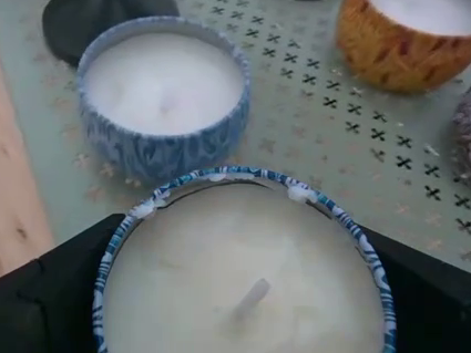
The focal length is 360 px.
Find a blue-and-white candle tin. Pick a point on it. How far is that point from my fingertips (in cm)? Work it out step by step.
Where the fingertips would meet: at (229, 230), depth ≈ 10.9 cm
Blue-and-white candle tin: at (244, 284), depth ≈ 7.3 cm
Forward = object depth - fingertip depth = 7.3 - 10.9 = -3.6 cm
Right of the fingertips ≈ 0.0 cm
Down from the fingertips ≈ 0.5 cm
Distance = √(forward² + right² + down²) = √((-3.6)² + 0.0² + 0.5²) = 3.6 cm
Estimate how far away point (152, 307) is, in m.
0.07
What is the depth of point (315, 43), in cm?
18.6
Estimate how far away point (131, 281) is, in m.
0.07
